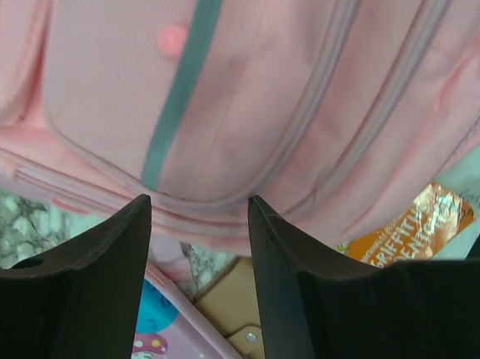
If the end effector travels 3 centimetres straight along where it's pointed, does it stop short of the pink student bag located at x=199, y=83? True or false?

true

